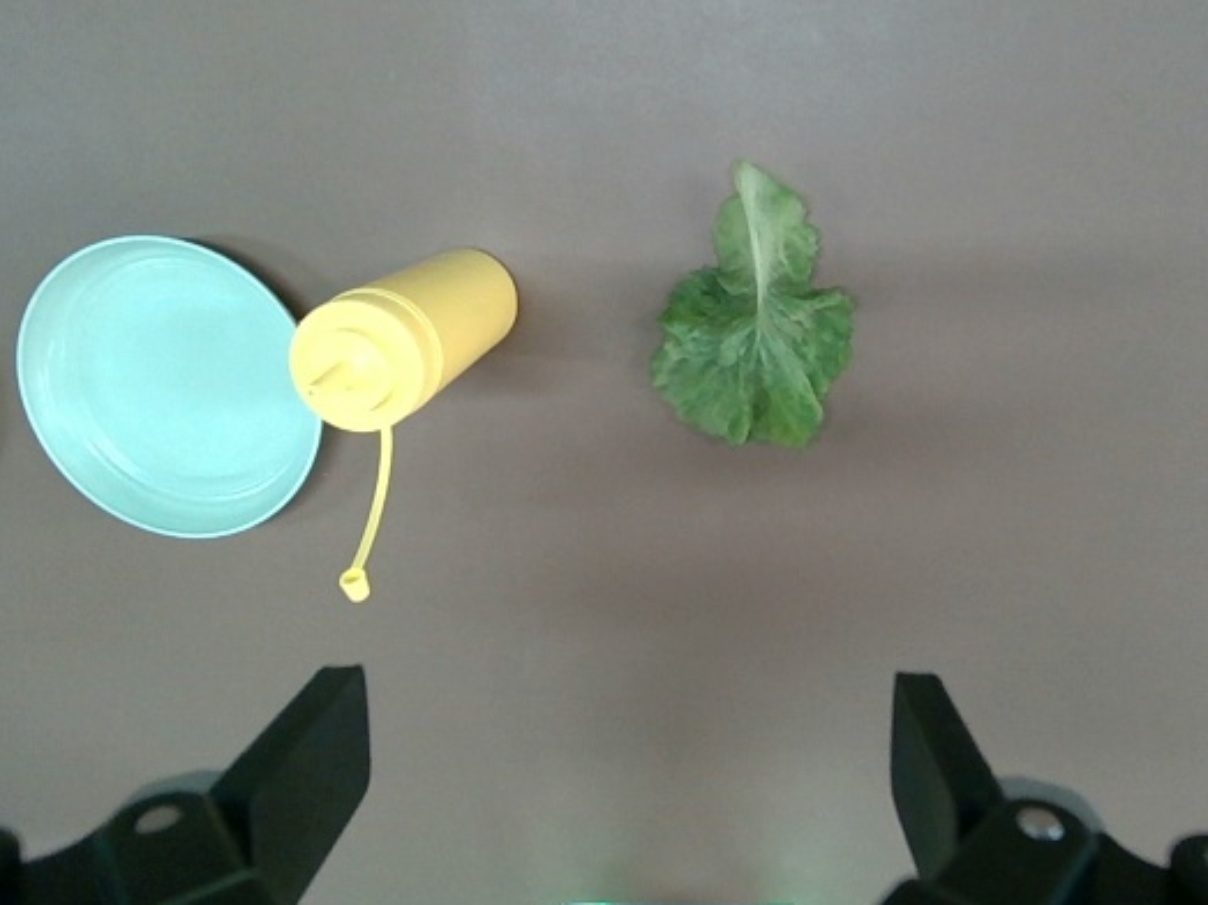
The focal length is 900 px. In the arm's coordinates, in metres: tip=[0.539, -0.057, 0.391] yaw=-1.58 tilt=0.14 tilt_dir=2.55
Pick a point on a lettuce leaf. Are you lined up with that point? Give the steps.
Lettuce leaf: pixel (751, 354)
Going straight down, the gripper lands at: (724, 319)
Gap right in the picture: about 0.016 m
Gap up in the picture: about -0.021 m
Picture right, in the arm's axes = (cos(yaw), sin(yaw)) = (cos(-1.58), sin(-1.58)) = (-0.009, -1.000)
Picture up, in the arm's axes = (-sin(yaw), cos(yaw)) = (1.000, -0.009)
Move = gap right * picture right + gap up * picture up = 0.016 * (-0.009, -1.000) + (-0.021) * (1.000, -0.009) = (-0.021, -0.016) m
Goal = tip + move = (0.539, -0.057) + (-0.021, -0.016) = (0.518, -0.073) m
Length of the move = sqrt((-0.021)^2 + (-0.016)^2) = 0.026 m
Lined up (within 0.02 m)? 0.026 >= 0.02, so no
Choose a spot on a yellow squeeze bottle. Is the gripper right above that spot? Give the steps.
Yellow squeeze bottle: pixel (386, 342)
Going straight down, the gripper lands at: (724, 319)
Gap right in the picture: about -0.142 m
Gap up in the picture: about 0.018 m (as if seen from straight overhead; perspective puts the point's pixel below the landing spot)
Picture right, in the arm's axes = (cos(yaw), sin(yaw)) = (cos(-1.58), sin(-1.58)) = (-0.009, -1.000)
Picture up, in the arm's axes = (-sin(yaw), cos(yaw)) = (1.000, -0.009)
Move = gap right * picture right + gap up * picture up = -0.142 * (-0.009, -1.000) + 0.018 * (1.000, -0.009) = (0.019, 0.142) m
Goal = tip + move = (0.539, -0.057) + (0.019, 0.142) = (0.558, 0.085) m
Length of the move = sqrt(0.019^2 + 0.142^2) = 0.143 m
Lined up (within 0.02 m)? 0.143 >= 0.02, so no
